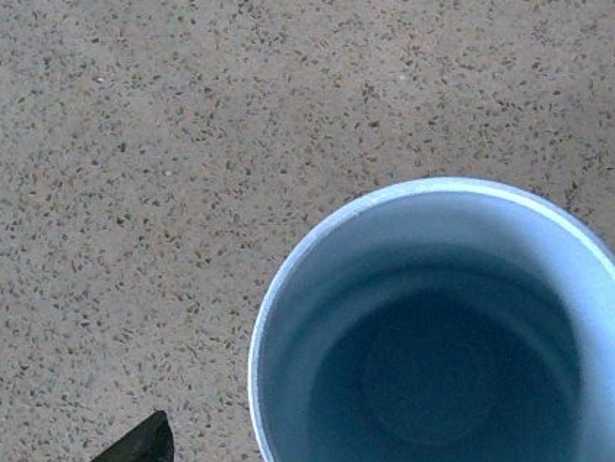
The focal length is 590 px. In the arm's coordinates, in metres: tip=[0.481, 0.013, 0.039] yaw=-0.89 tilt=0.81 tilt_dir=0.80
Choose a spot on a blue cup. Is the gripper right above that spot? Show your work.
Blue cup: pixel (456, 369)
Going straight down, the gripper lands at: (410, 455)
Error right in the image ≈ 0.017 m
Error up in the image ≈ 0.030 m
Image right, in the arm's axes = (cos(yaw), sin(yaw)) = (cos(-0.89), sin(-0.89)) = (0.629, -0.777)
Image up, in the arm's axes = (-sin(yaw), cos(yaw)) = (0.777, 0.629)
Move = error right × image right + error up × image up = 0.017 × (0.629, -0.777) + 0.030 × (0.777, 0.629) = (0.034, 0.006) m
Target = tip + move = (0.481, 0.013) + (0.034, 0.006) = (0.515, 0.019) m
Distance to move = √(0.034² + 0.006²) = 0.035 m
Lined up (within 0.02 m)? 0.035 ≥ 0.02, so no
